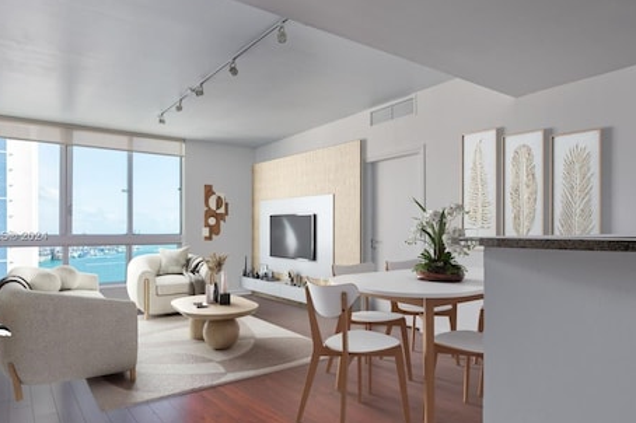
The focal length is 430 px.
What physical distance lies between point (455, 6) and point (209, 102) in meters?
3.49

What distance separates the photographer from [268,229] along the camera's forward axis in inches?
288

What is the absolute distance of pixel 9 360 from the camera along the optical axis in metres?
2.69

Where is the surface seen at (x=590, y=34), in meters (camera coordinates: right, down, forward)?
(1.64, -1.06, 2.67)

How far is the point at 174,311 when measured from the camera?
5.54 meters

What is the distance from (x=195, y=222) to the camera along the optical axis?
7.23 m

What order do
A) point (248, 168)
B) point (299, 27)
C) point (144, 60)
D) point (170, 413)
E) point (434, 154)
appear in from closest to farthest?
point (170, 413), point (299, 27), point (144, 60), point (434, 154), point (248, 168)

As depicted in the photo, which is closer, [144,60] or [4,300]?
[4,300]

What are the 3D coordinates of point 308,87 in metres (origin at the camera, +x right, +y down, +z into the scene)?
(-0.10, -1.30, 4.64)

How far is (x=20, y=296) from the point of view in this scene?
265cm

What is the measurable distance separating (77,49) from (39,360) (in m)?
2.47

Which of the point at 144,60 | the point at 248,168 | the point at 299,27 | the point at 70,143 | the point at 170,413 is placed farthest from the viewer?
the point at 248,168

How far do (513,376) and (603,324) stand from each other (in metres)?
0.35

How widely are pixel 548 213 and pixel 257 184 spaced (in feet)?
16.8

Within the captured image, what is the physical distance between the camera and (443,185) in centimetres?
450

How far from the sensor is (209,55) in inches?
149

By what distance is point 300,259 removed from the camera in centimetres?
649

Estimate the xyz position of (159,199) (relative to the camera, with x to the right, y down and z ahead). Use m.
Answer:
(-2.63, -0.18, 7.14)

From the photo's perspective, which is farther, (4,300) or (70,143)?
(70,143)

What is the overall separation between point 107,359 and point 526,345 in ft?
9.04

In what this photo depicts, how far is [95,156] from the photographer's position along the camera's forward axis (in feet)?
21.8

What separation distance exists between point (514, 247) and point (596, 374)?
1.43ft

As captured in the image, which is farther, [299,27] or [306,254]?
[306,254]
